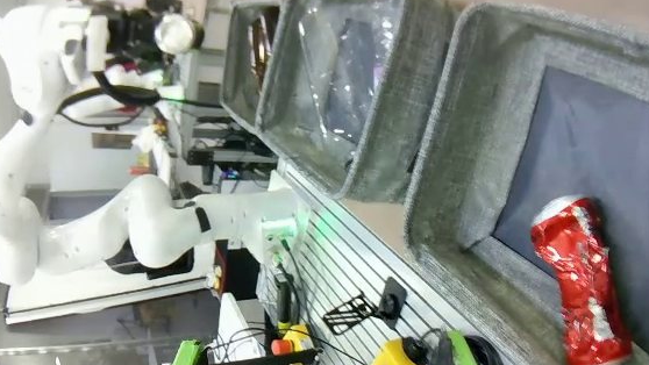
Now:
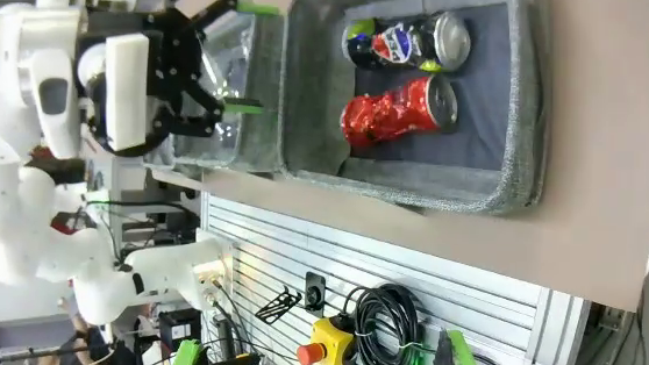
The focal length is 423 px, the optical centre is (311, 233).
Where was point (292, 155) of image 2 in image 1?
[418, 218]
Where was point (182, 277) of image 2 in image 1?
[249, 229]
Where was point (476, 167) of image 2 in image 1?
[639, 345]
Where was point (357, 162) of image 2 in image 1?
[494, 250]
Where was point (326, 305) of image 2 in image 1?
[401, 319]
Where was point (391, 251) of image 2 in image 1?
hidden
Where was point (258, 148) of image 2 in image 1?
[374, 185]
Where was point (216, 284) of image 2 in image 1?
[285, 244]
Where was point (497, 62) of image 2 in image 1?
out of view
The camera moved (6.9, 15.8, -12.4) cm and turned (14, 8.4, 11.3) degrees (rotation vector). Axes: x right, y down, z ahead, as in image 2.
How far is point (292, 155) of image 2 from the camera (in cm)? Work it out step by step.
Same point in image 1: (418, 218)
Lens distortion: small
With the camera's turn undone = (418, 218) rotated by (-14, -8.4, -11.3) degrees = (360, 307)
Disparity in y = 307 - 155 = 152 px
Pixels from centre = 307 - 233 = 74 px
Depth = (focal length · move down - pixels from centre · move ahead) / disparity = (423 · 15.8 - 74 · (-12.4)) / 152 = (6683.4 - (-917.6)) / 152 = 7601 / 152 = 50.0 cm
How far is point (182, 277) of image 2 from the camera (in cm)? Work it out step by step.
Same point in image 1: (249, 229)
Lens distortion: small
With the camera's turn undone = (249, 229) rotated by (-14, -8.4, -11.3) degrees = (192, 355)
Disparity in y = 355 - 277 = 78 px
Pixels from centre = 355 - 233 = 122 px
Depth = (focal length · move down - pixels from centre · move ahead) / disparity = (423 · 15.8 - 122 · (-12.4)) / 78 = (6683.4 - (-1512.8)) / 78 = 8196.2 / 78 = 105.1 cm
